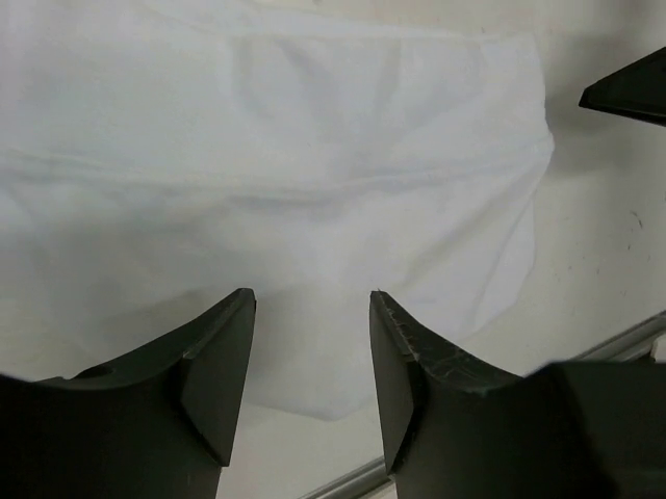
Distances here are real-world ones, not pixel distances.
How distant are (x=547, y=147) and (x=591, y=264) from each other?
14.5 cm

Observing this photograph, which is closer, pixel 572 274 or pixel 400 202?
pixel 400 202

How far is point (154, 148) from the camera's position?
18.0 centimetres

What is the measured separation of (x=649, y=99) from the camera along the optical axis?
232 mm

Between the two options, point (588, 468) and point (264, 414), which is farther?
point (264, 414)

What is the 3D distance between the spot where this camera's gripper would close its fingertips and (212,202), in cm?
8.1

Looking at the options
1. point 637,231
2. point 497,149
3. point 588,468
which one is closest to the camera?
point 588,468

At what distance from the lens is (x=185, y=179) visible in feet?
0.622

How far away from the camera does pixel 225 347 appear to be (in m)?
0.109

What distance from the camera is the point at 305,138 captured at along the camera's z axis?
0.699ft

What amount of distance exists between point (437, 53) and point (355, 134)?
0.239 feet

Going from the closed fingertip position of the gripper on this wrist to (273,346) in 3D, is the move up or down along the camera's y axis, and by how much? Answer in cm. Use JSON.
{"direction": "down", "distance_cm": 3.7}

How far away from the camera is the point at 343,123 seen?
0.221 m

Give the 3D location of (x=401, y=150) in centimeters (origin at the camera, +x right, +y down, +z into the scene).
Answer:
(4.5, -6.2, 24.4)

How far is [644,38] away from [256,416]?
0.416 m

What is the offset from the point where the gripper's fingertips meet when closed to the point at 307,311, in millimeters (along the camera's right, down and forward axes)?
(-5, 18, 93)

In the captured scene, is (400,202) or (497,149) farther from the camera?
(497,149)

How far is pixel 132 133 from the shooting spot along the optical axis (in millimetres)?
174

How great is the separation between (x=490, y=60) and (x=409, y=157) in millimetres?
86

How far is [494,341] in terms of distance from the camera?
342 mm

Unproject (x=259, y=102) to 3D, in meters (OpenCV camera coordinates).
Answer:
(-0.032, -0.073, 0.197)

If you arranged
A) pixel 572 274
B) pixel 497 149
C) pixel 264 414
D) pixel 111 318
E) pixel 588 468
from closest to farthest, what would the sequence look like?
pixel 588 468 → pixel 111 318 → pixel 264 414 → pixel 497 149 → pixel 572 274

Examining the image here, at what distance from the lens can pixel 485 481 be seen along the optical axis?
0.051 m

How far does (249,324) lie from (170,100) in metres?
0.107

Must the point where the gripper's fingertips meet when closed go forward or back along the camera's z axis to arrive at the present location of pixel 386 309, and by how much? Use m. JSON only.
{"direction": "back", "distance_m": 0.030}

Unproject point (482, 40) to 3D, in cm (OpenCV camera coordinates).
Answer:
(9.8, -13.3, 25.2)
